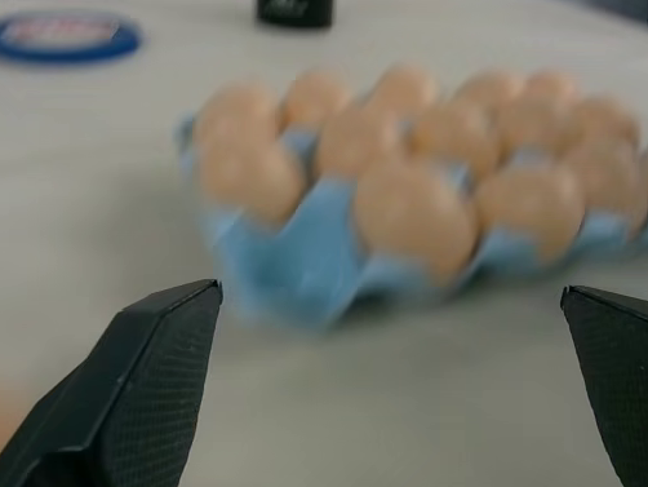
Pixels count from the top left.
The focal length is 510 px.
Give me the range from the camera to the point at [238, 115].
Roughly 232 mm
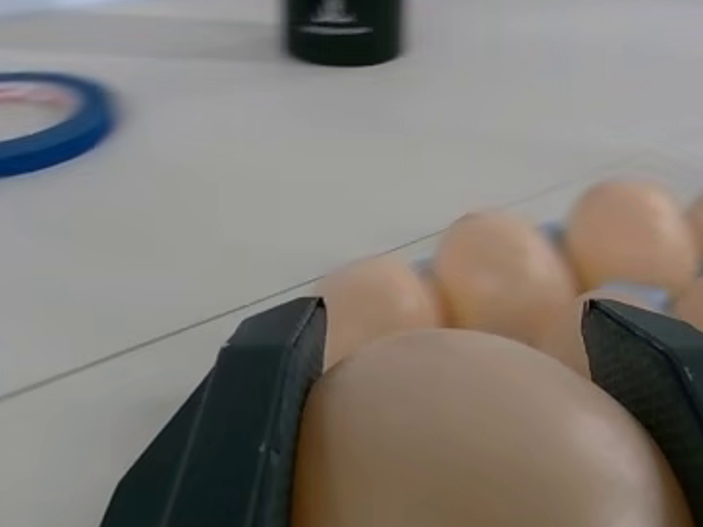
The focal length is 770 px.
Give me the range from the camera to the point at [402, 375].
Roughly 81 mm
